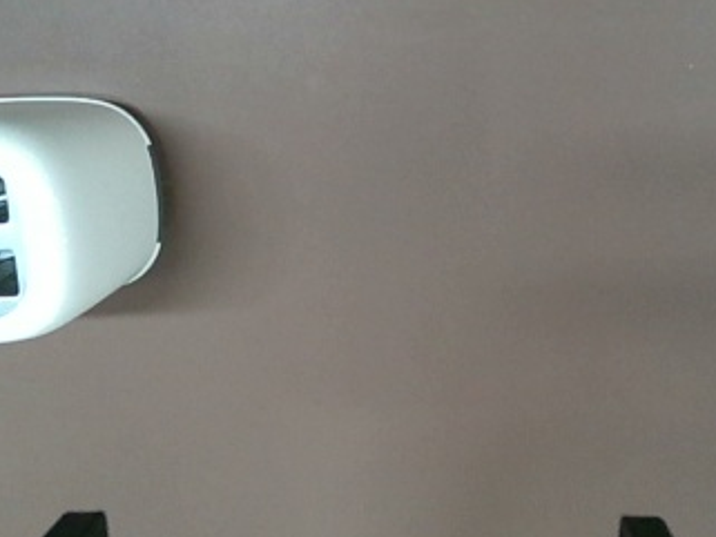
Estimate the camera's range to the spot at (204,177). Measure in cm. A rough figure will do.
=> 63 cm
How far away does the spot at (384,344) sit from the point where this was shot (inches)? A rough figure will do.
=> 25 in
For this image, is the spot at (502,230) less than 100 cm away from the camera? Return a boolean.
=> true
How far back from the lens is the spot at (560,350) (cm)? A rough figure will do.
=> 63 cm
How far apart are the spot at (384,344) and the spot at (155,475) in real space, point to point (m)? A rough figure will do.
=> 0.21 m
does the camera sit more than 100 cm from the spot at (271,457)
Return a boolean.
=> false
